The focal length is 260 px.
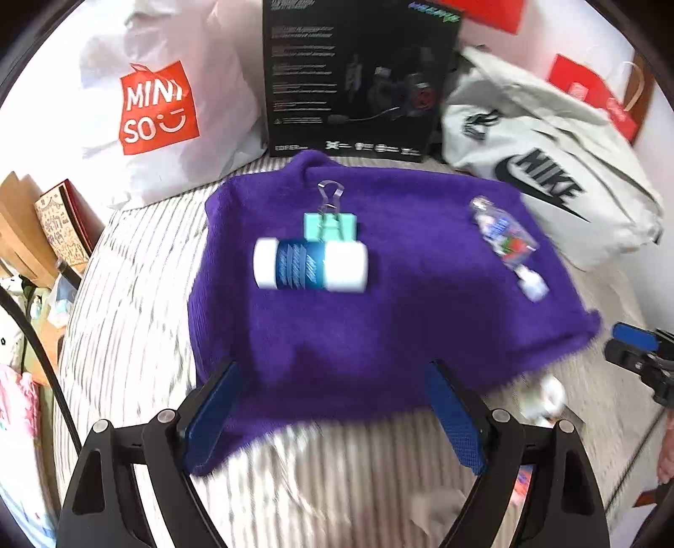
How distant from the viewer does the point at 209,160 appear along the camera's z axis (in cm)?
23.1

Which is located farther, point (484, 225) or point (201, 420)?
point (484, 225)

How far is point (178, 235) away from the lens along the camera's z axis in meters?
0.23

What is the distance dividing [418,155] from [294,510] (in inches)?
15.79

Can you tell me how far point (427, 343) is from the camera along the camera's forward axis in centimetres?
17.9

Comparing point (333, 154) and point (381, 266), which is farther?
point (333, 154)

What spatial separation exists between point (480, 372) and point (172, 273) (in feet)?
0.89

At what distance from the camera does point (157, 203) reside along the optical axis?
0.820 feet

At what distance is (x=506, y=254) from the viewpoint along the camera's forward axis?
21.4 centimetres

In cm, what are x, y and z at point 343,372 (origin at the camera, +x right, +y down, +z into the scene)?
(0.7, 5.3, 16.6)

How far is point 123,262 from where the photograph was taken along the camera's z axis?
207 mm

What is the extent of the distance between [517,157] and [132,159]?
430 mm

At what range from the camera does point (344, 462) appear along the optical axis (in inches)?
5.49

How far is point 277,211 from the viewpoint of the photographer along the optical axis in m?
0.23

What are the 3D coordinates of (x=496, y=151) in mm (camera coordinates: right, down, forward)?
(204, -177, 240)

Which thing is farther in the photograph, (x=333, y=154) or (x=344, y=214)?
(x=333, y=154)

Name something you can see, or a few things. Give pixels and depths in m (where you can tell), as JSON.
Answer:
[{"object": "grey Nike bag", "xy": [543, 168]}, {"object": "purple towel", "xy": [358, 320], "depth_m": 0.186}, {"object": "clear spray bottle", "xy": [503, 240]}, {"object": "white Miniso bag", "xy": [155, 105], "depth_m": 0.136}, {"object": "teal binder clip", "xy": [331, 223], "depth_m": 0.211}, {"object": "black headphone box", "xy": [358, 76], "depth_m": 0.207}]

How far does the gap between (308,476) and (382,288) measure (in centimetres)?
14.7
